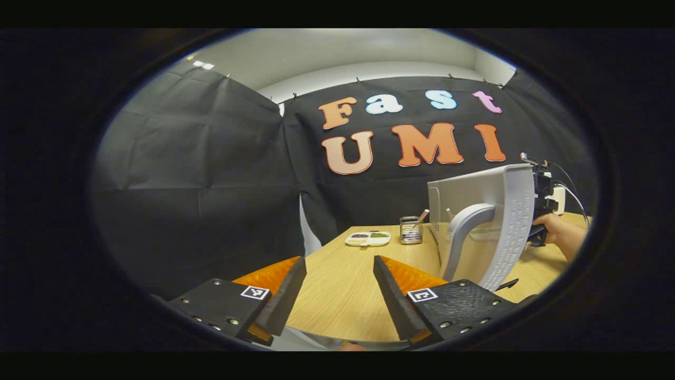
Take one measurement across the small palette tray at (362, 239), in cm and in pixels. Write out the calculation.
Actual span ≈ 17.3 cm
Opposite edges: (345, 239), (390, 237)
Span in pixels = √((390 - 345)² + (239 - 237)²) = 45 px
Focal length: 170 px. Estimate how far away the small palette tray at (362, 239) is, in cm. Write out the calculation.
Distance = focal length × actual span / span in pixels = 170 × 17.3 / 45 = 65.4 cm
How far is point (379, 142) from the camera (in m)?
0.93
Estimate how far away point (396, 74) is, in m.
1.18
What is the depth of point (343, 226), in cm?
112.0
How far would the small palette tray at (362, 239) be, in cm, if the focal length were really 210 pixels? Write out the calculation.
Distance = focal length × actual span / span in pixels = 210 × 17.3 / 45 = 80.7 cm
